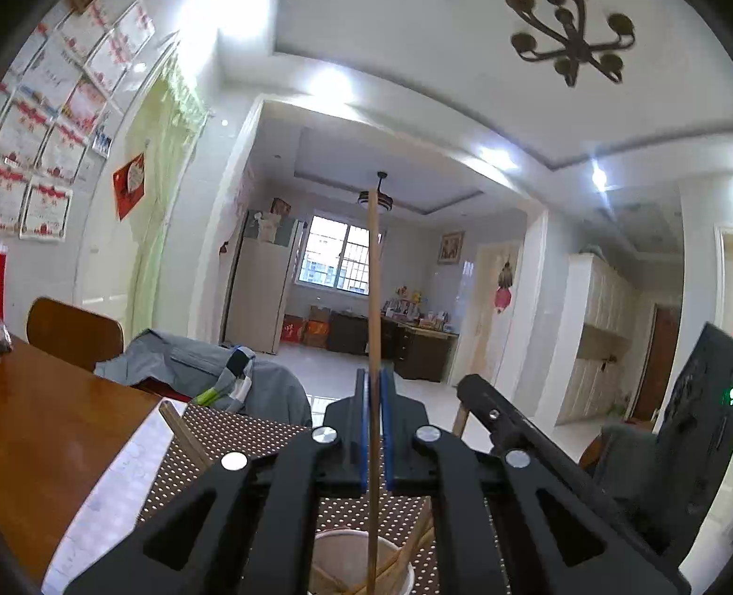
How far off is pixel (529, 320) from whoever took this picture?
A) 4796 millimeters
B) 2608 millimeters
B) 2608 millimeters
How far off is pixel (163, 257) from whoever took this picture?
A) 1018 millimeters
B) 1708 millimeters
B) 1708 millimeters
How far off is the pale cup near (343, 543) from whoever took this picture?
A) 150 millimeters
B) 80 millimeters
A) 150 millimeters
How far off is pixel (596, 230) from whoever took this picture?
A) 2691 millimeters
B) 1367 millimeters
A) 2691 millimeters
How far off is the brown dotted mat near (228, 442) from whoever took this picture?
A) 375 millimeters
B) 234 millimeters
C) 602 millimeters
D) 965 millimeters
A) 375 millimeters
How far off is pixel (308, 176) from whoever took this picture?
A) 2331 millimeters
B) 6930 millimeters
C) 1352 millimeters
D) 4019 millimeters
D) 4019 millimeters
